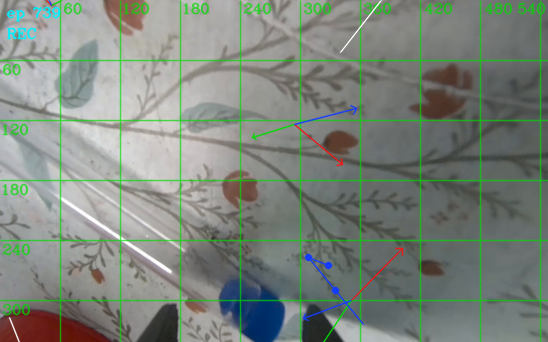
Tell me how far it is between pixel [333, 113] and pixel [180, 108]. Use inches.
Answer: 1.7 inches.
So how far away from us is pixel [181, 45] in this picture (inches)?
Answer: 2.8 inches.
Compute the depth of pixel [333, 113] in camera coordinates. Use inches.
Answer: 2.9 inches.
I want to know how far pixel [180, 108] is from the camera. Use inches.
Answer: 3.1 inches.
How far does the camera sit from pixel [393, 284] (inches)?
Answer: 3.8 inches.
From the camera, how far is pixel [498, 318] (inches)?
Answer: 3.8 inches.
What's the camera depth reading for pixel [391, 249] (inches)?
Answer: 3.6 inches.
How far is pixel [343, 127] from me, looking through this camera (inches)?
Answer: 3.0 inches.
